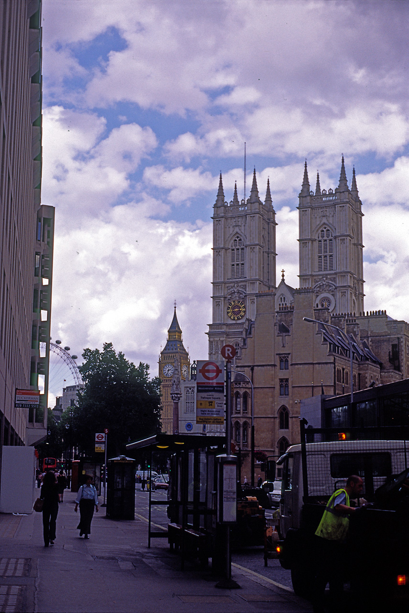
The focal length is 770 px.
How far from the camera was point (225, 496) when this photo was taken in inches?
520

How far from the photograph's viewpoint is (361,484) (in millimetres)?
9812

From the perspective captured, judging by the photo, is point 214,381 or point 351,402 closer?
point 214,381

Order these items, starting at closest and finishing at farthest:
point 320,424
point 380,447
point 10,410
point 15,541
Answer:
point 380,447, point 15,541, point 10,410, point 320,424

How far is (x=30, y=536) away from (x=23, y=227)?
76.7 feet

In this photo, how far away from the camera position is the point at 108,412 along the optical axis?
247 feet

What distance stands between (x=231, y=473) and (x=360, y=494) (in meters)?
2.36

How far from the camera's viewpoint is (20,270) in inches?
1554

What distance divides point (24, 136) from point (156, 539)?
76.1 feet

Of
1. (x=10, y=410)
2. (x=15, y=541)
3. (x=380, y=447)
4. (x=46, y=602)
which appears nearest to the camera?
(x=46, y=602)

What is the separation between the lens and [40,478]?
211 ft

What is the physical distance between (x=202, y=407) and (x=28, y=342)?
142 feet

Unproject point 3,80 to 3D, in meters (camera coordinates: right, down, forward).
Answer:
(-5.99, -6.73, 22.97)

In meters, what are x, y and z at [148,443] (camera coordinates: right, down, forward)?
(-1.19, 2.91, 16.42)

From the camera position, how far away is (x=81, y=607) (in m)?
10.3

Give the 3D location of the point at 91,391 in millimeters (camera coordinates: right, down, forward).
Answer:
(-11400, 8526, 77938)

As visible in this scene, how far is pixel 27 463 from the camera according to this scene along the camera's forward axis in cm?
2856

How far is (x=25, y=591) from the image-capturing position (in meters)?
11.1

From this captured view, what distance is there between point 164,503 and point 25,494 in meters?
12.6

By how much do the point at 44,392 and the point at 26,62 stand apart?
41.2m

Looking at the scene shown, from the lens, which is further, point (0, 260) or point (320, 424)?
point (320, 424)

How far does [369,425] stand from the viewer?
137 feet

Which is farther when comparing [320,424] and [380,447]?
[320,424]
